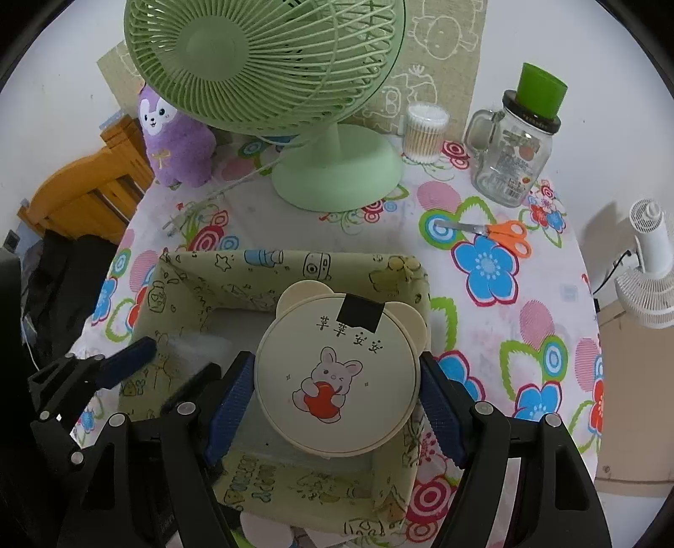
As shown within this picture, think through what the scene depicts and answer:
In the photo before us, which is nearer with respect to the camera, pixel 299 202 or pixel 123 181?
pixel 299 202

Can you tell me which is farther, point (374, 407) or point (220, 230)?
point (220, 230)

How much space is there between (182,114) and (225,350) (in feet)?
1.034

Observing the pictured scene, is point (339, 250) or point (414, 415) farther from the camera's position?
point (339, 250)

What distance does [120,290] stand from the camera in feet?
0.933

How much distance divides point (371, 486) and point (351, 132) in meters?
0.399

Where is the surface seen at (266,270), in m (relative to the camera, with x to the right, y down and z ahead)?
(-0.045, -0.012, 0.165)

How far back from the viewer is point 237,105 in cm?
14.1

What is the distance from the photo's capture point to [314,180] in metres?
0.293

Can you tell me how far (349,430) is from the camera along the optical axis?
9.9cm

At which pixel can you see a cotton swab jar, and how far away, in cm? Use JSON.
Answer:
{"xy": [424, 132], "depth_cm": 27.0}

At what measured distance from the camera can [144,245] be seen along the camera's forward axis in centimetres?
31.1

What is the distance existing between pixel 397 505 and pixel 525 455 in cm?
7.2

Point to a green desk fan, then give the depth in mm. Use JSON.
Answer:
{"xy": [333, 169], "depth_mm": 293}

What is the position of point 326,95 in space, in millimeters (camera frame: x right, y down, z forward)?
(-6, -129, 139)

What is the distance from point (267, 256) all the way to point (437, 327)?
0.535 feet

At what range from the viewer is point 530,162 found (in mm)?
201

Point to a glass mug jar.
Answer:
[514, 148]

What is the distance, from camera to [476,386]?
0.654ft

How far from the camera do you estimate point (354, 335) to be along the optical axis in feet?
0.359
